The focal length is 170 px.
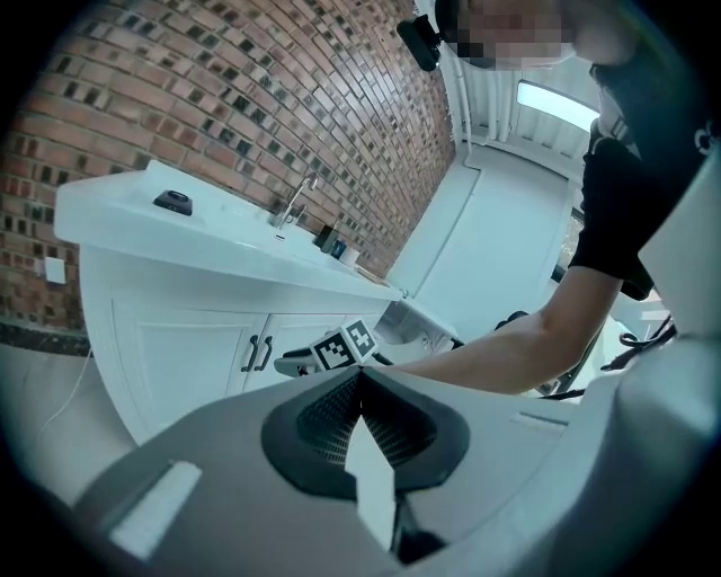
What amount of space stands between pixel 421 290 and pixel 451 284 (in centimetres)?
29.0

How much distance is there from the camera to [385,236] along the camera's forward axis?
141.7 cm

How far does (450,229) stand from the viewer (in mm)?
1565

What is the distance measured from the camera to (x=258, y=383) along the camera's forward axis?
0.422 m

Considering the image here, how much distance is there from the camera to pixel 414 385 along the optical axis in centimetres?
7.8

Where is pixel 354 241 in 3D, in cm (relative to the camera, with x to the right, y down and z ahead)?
(-4.5, -30.9, 115.1)

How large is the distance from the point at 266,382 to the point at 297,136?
898 mm

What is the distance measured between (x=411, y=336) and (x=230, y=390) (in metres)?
1.189

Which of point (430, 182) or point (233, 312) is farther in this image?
point (430, 182)

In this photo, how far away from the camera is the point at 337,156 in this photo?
2.291ft

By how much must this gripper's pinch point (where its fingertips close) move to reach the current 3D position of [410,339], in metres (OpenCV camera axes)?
(0.367, 0.350, 1.111)

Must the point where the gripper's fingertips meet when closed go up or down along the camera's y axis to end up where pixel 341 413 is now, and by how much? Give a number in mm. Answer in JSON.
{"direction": "down", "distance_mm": 18}

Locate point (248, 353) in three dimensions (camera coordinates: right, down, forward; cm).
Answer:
(-26.5, 15.8, 34.3)

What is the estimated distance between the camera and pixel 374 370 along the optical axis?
9.8 centimetres

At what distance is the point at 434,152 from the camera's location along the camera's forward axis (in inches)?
48.83

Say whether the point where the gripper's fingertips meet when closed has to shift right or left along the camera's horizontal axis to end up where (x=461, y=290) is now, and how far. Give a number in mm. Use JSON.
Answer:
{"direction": "right", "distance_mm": 933}

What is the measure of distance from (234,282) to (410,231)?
5.747 ft

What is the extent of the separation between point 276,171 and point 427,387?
30.87 inches

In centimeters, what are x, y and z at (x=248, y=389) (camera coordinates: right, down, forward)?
(-32.7, 30.0, 39.7)

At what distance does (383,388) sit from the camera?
0.081 metres

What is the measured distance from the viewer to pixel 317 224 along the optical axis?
2.792 ft

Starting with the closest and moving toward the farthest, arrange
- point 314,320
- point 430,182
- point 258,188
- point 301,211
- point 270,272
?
point 270,272
point 314,320
point 258,188
point 301,211
point 430,182

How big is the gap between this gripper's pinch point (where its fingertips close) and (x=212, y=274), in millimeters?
267

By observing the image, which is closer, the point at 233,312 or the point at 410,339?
the point at 233,312

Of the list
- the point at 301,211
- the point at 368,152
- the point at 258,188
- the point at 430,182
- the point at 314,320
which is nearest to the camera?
the point at 314,320

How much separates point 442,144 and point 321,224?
147.5 centimetres

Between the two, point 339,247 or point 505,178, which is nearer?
point 339,247
